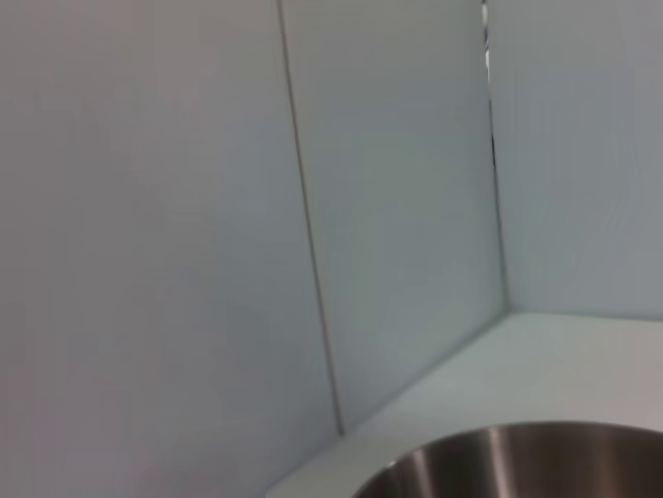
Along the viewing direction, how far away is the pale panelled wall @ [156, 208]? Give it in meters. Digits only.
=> 0.43
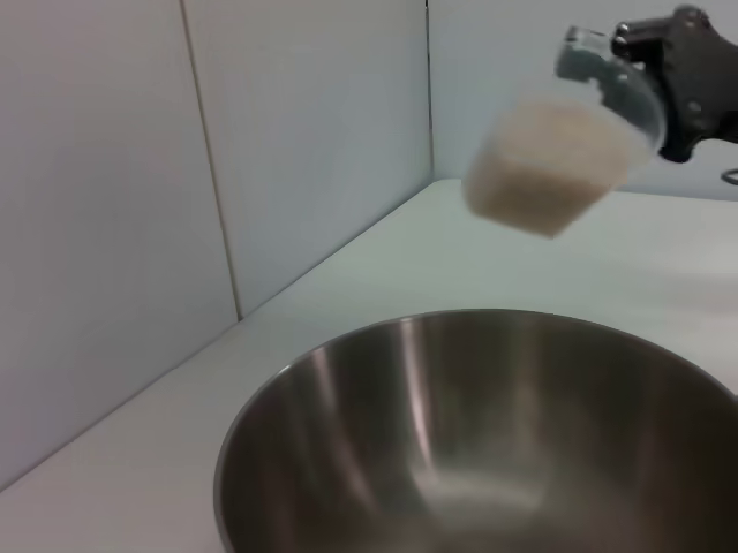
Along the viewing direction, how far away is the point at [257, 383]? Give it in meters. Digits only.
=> 0.51
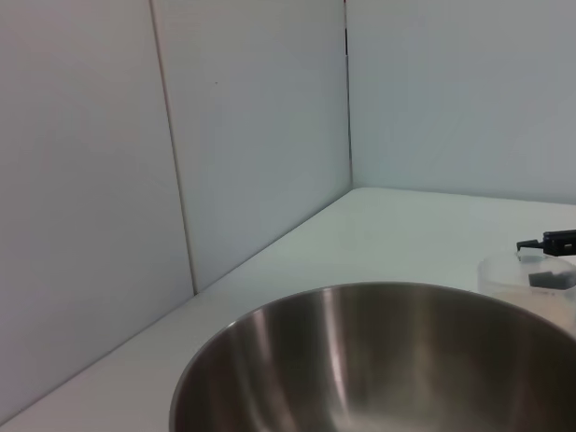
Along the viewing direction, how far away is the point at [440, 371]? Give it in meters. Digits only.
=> 0.39
